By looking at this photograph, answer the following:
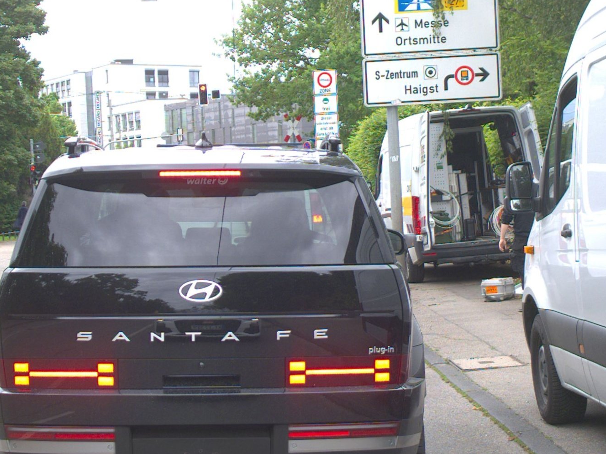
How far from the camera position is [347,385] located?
609 cm

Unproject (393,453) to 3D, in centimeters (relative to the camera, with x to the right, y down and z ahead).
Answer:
(35, 88, 612)

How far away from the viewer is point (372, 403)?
241 inches

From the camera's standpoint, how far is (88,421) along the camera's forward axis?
596cm

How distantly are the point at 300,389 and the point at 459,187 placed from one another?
692 inches

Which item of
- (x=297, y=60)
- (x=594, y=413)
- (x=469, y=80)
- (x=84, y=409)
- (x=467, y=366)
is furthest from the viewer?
(x=297, y=60)

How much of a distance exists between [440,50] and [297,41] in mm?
41637

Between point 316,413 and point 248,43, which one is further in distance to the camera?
point 248,43

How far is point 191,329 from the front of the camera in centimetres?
597

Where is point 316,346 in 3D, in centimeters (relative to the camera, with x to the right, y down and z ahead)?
(5, 45, 602)

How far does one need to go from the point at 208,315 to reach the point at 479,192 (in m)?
18.3

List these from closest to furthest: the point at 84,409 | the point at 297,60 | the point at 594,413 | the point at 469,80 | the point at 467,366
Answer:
the point at 84,409 → the point at 594,413 → the point at 467,366 → the point at 469,80 → the point at 297,60

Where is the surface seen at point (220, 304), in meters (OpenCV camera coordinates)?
(-0.31, 0.29, 5.96)

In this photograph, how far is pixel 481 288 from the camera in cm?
2227

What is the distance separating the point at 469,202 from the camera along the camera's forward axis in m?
23.6

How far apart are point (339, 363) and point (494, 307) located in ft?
44.2

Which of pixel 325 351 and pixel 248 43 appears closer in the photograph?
pixel 325 351

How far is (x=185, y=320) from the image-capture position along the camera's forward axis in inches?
232

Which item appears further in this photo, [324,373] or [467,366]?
[467,366]

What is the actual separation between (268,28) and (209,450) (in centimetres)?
5698

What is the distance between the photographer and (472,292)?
21.6 metres

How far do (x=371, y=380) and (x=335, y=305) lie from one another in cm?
31

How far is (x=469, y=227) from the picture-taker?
23473 millimetres
